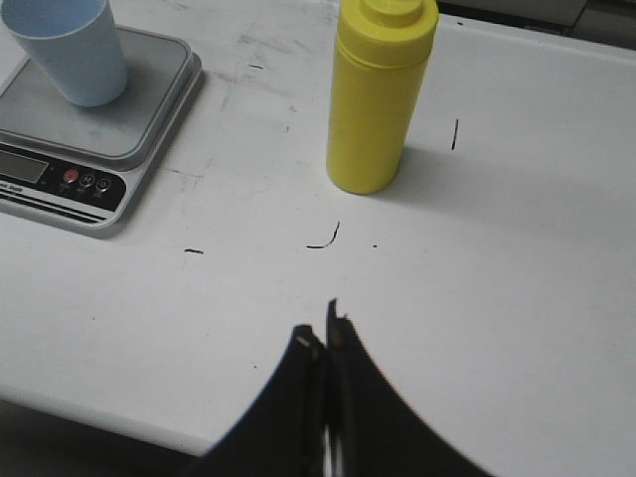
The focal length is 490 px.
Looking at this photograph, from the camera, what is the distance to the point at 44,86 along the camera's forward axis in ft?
1.39

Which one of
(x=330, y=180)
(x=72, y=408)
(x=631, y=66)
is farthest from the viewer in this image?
(x=631, y=66)

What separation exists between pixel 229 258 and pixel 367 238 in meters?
0.11

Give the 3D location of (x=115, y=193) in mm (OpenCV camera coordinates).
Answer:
(-159, -27, 393)

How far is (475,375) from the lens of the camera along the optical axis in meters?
0.35

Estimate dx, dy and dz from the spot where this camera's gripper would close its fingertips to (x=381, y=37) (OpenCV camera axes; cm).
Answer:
(3.5, -14.2, 17.0)

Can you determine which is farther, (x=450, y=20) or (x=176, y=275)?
(x=450, y=20)

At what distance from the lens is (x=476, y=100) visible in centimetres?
47.9

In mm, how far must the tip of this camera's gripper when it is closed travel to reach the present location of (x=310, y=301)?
259

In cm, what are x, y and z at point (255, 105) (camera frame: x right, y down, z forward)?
(-5.6, -11.5, 46.8)

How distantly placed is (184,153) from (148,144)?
36 mm

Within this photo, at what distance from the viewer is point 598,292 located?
38.3cm

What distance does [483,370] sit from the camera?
0.35 m

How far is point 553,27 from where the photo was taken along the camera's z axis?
531 millimetres

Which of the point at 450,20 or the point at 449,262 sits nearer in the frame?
the point at 449,262

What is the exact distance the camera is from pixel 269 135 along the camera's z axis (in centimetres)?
45.1

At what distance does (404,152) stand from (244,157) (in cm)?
14.5

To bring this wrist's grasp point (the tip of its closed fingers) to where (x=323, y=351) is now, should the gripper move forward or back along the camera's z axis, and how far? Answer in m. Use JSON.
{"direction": "back", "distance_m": 0.020}

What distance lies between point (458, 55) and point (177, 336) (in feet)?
1.27

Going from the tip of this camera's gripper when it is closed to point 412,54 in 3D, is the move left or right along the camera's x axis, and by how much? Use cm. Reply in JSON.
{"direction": "right", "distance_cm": 5.5}

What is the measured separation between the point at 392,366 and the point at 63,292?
25.0cm

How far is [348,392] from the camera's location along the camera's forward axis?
0.08 meters

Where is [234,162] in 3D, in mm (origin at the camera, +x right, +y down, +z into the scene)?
(-72, -57, 435)

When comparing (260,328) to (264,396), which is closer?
(264,396)

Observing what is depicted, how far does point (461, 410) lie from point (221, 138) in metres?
0.30

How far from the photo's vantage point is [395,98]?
0.32 metres

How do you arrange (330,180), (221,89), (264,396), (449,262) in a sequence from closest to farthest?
(264,396)
(449,262)
(330,180)
(221,89)
